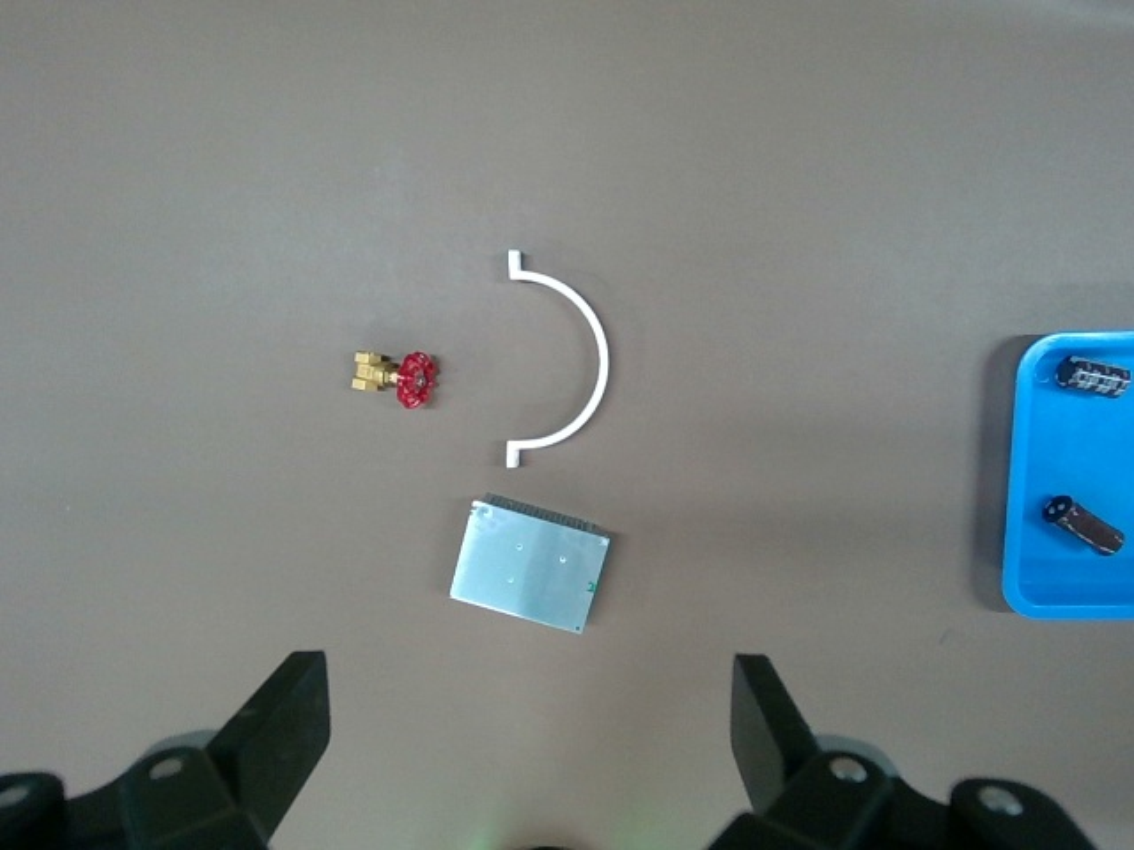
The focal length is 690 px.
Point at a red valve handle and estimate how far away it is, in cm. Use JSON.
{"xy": [419, 370], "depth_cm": 61.9}
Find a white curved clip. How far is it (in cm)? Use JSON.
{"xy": [518, 273], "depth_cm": 61.3}
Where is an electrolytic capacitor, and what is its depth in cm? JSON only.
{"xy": [1065, 512], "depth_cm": 62.1}
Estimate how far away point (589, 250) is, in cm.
62.9
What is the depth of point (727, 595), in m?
0.672
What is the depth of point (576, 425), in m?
0.628
